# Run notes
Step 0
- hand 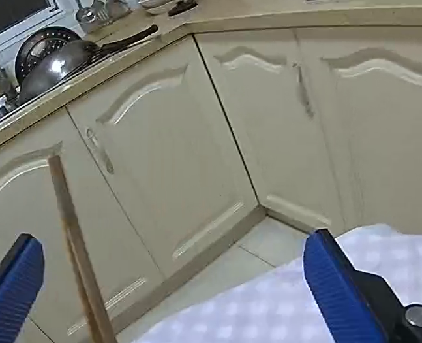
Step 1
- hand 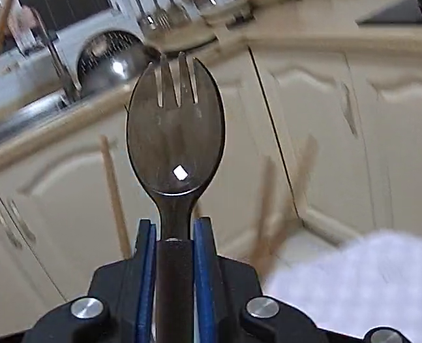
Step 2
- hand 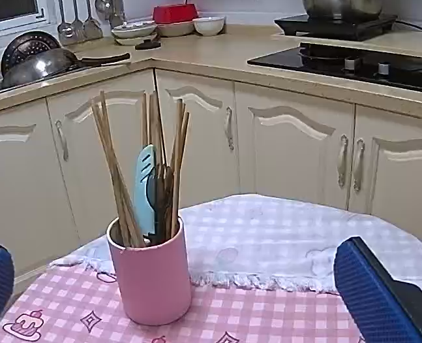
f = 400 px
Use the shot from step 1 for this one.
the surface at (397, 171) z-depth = 91 cm
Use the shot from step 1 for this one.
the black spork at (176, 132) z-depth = 13 cm
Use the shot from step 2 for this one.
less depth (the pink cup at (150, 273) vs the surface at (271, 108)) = the pink cup at (150, 273)
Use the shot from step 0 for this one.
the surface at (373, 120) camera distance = 80 cm
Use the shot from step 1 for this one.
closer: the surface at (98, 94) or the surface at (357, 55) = the surface at (357, 55)
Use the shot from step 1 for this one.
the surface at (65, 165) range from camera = 104 cm
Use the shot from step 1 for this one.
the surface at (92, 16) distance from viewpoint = 156 cm
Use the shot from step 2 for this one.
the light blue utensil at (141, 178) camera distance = 44 cm
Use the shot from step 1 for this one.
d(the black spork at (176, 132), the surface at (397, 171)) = 91 cm
